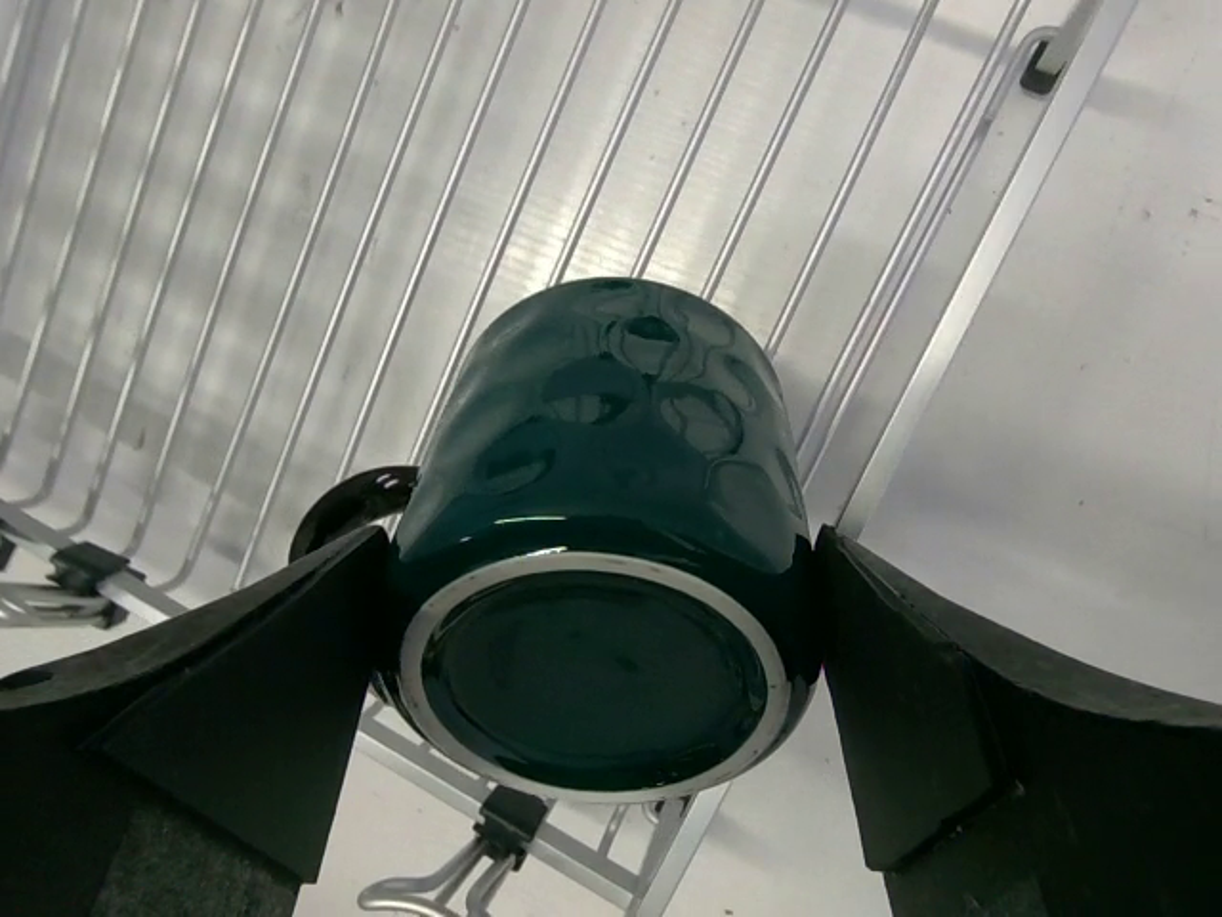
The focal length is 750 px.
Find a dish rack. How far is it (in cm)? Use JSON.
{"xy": [273, 205], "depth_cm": 31.1}
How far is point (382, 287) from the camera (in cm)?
30.5
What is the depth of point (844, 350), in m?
0.27
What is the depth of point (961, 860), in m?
0.08
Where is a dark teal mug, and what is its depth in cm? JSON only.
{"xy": [613, 644], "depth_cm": 12.2}
